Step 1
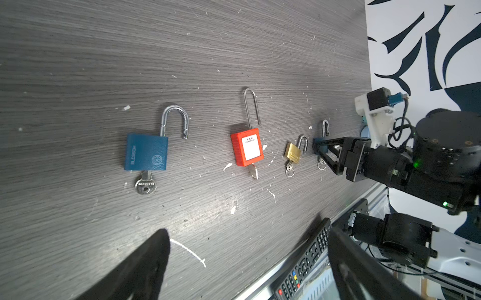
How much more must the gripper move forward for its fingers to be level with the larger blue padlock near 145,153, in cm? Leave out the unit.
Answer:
8.8
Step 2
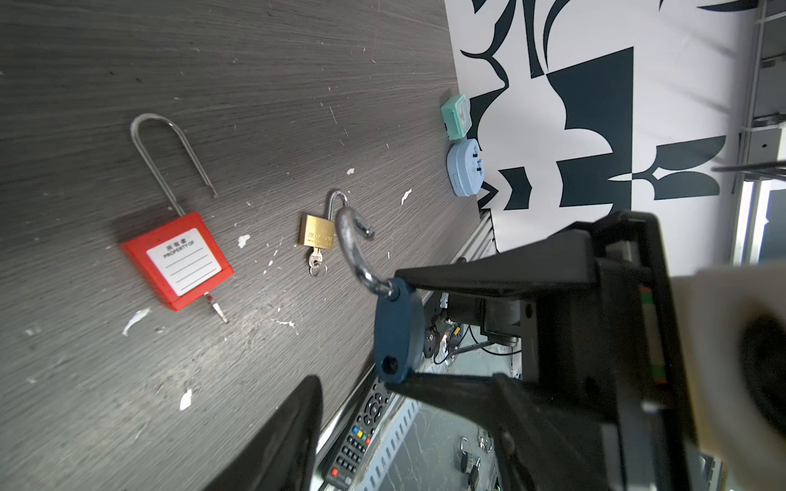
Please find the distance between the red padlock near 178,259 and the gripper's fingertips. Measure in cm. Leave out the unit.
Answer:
15.6
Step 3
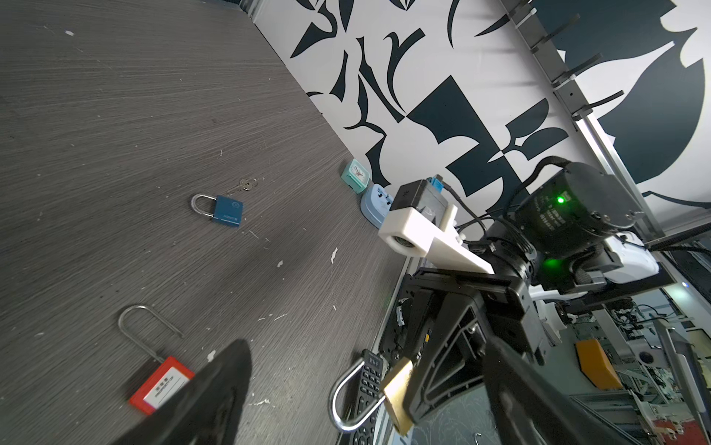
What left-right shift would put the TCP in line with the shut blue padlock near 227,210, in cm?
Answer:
left: 18.8
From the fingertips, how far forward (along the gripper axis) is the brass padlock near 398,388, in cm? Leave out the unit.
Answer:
3.5
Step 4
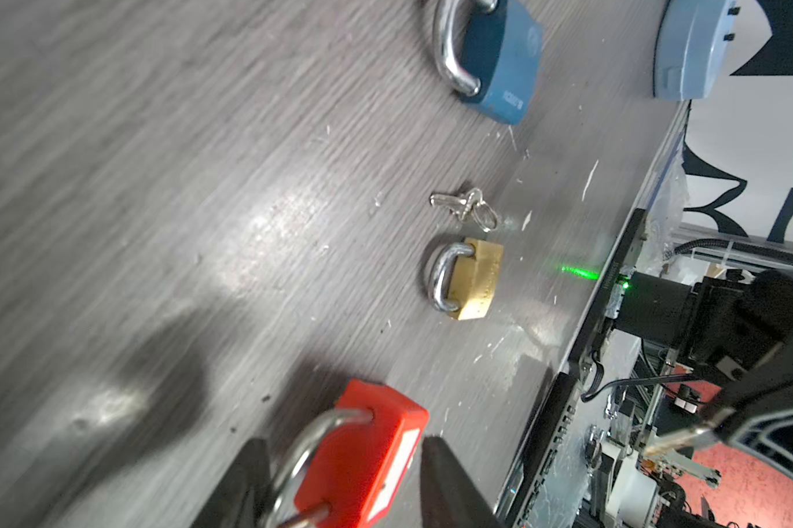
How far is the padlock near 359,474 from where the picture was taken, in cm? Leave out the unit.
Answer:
11.4
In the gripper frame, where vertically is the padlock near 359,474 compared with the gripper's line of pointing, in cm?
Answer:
down: 2.0
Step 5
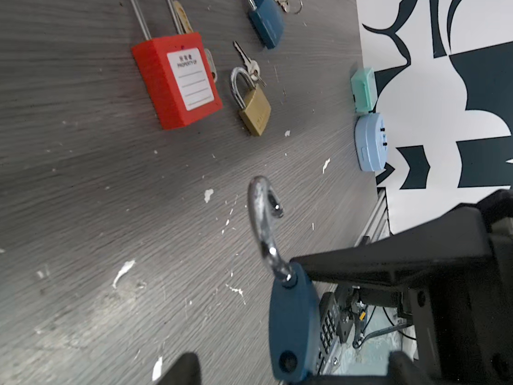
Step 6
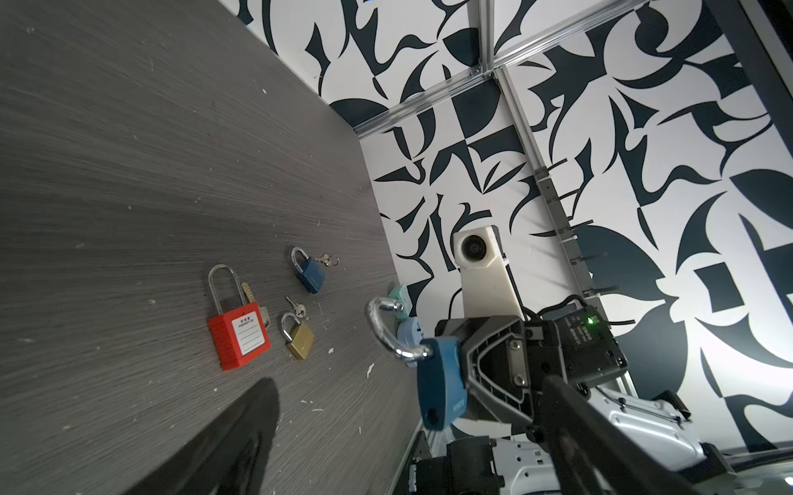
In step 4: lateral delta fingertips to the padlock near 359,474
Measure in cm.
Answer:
right: 0.6
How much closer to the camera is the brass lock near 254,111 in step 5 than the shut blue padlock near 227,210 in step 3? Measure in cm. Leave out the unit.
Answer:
8.4
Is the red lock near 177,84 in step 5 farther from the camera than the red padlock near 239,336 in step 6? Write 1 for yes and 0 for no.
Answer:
0
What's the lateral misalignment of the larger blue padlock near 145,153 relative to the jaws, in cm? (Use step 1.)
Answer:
left: 10.1
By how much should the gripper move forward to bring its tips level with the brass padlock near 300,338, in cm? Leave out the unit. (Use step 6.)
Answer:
18.4
